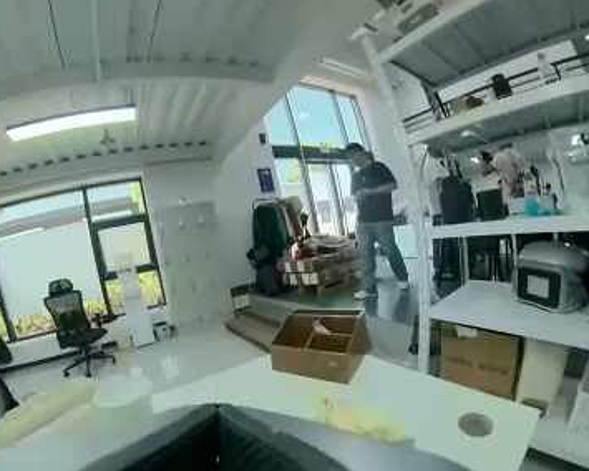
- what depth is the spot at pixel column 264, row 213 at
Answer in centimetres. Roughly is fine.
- about 396 centimetres
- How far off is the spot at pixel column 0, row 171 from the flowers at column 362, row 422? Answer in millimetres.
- about 4401 millimetres
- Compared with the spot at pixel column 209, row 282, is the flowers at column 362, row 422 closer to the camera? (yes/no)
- yes
